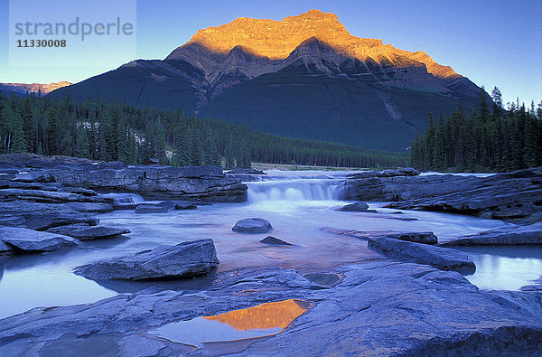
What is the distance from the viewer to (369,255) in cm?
993

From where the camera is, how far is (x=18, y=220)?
41.0ft

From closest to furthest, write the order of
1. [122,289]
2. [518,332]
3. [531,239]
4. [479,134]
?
1. [518,332]
2. [122,289]
3. [531,239]
4. [479,134]

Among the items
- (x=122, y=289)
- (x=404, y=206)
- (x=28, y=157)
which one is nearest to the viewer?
(x=122, y=289)

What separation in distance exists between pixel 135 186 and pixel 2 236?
16496 millimetres

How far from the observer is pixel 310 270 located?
829 centimetres

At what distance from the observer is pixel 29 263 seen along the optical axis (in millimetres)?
8953

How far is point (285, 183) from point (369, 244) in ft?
72.4

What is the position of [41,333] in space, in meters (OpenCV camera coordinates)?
(-3.08, 2.07, 4.30)

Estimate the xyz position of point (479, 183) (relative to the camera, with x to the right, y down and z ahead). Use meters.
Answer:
(14.15, 0.31, 21.78)

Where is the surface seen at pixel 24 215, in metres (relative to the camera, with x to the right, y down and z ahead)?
(-9.87, 1.48, 12.84)

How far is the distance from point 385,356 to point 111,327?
3706mm

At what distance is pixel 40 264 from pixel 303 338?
8678 millimetres

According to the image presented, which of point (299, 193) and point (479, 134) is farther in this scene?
point (479, 134)

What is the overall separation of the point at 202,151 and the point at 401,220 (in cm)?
6397

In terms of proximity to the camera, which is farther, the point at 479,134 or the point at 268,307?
the point at 479,134

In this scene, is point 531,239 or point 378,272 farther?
point 531,239

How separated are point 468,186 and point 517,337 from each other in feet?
74.8

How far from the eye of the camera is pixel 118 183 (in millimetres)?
25734

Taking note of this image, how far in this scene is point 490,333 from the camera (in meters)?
3.06

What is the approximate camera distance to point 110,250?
424 inches

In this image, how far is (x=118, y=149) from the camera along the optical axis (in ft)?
229

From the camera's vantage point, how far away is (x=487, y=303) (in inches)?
171
